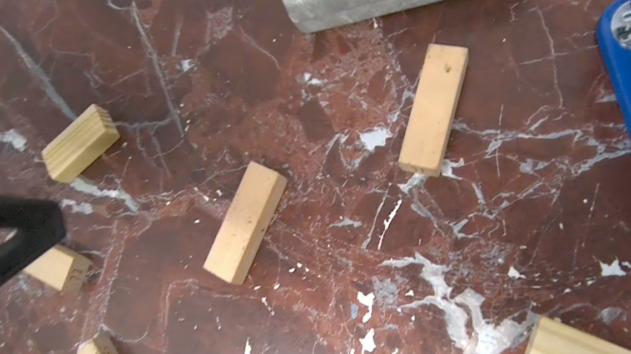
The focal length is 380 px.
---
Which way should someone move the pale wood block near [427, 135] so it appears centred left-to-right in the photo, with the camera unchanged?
left
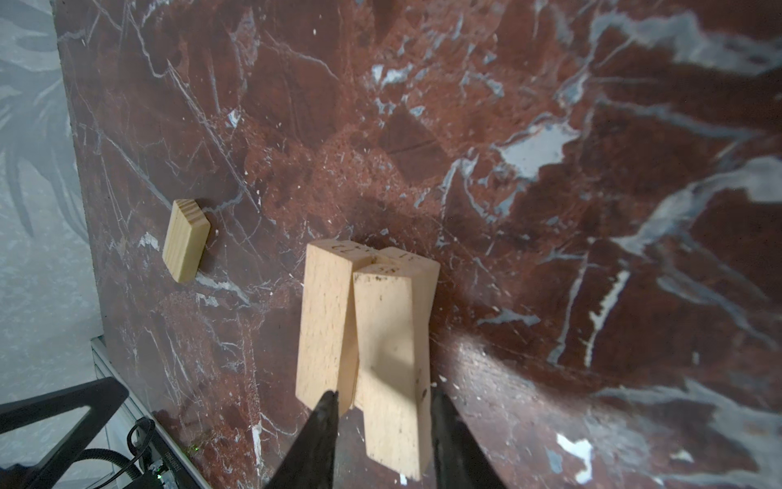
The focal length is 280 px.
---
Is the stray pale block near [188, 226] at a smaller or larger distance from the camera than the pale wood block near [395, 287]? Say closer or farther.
farther
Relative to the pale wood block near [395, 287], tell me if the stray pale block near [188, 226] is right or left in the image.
left
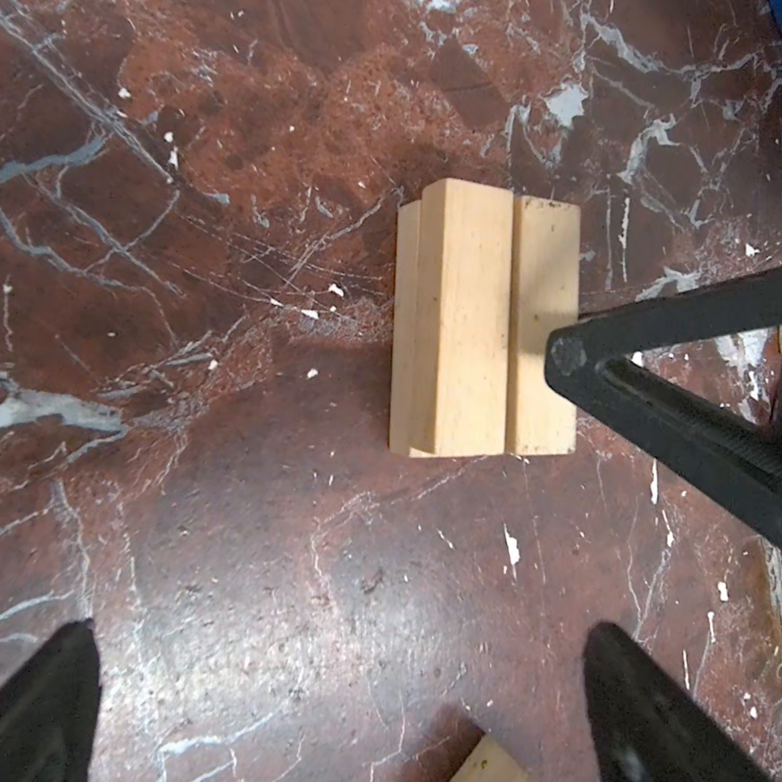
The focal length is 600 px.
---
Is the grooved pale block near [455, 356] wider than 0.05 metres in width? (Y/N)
N
